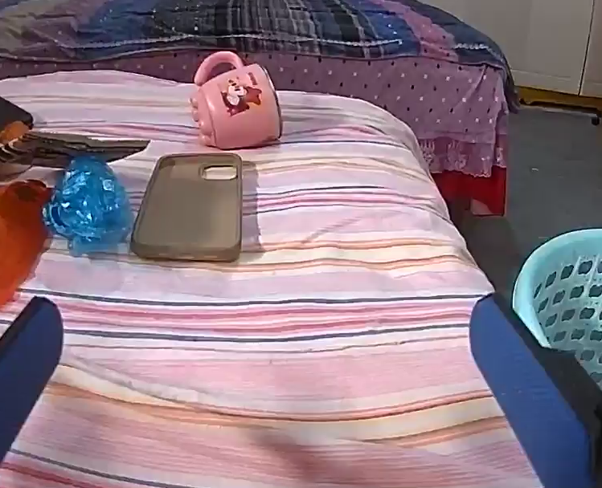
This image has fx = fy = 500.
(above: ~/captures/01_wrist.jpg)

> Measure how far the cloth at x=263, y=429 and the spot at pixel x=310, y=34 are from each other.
~922mm
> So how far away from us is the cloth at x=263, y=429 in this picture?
~221mm
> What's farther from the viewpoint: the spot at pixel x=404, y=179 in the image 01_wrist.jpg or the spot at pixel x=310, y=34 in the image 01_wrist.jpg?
The spot at pixel x=310, y=34 in the image 01_wrist.jpg
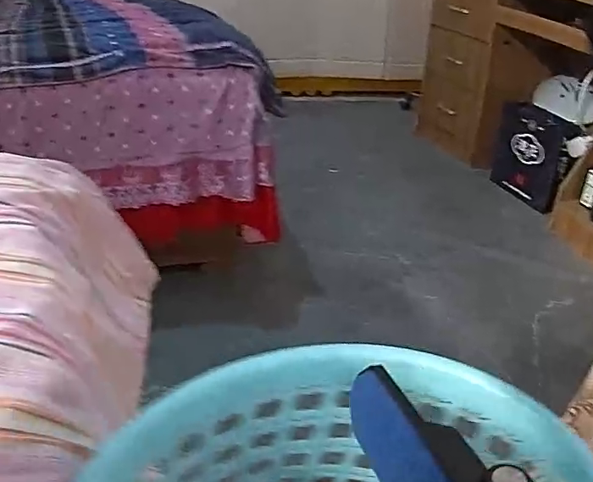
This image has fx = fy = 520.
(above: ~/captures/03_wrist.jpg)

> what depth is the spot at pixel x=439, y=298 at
~1193mm
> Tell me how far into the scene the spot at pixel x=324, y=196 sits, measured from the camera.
~1580mm
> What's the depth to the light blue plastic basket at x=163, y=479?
~221mm
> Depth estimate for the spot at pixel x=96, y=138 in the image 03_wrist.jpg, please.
~848mm
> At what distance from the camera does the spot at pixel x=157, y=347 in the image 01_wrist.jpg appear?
~256mm
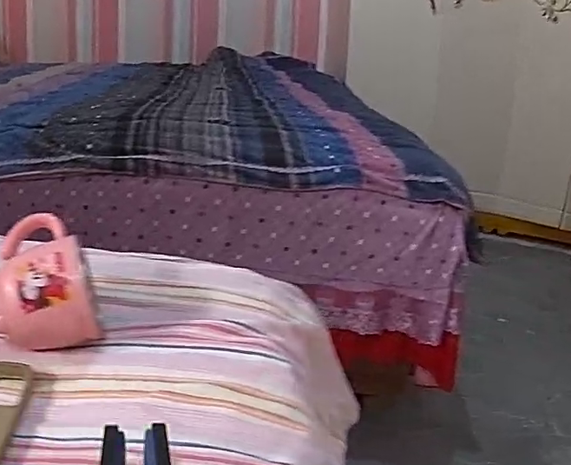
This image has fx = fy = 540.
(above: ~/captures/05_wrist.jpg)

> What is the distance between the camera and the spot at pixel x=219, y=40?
~2692mm
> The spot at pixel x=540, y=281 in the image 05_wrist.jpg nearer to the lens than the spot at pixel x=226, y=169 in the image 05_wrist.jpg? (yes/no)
No
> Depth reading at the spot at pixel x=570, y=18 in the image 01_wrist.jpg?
~2167mm
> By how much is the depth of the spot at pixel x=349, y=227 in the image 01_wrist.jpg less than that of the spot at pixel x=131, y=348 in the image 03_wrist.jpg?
80mm
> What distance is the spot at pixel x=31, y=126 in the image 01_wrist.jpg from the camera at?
~471mm
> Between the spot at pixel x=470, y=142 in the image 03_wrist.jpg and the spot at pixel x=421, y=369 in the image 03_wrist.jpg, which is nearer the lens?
The spot at pixel x=421, y=369 in the image 03_wrist.jpg
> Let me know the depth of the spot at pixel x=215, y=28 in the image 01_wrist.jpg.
~974mm
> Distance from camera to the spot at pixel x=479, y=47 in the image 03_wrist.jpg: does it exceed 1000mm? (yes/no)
Yes
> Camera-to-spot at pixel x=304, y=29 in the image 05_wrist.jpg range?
~2703mm
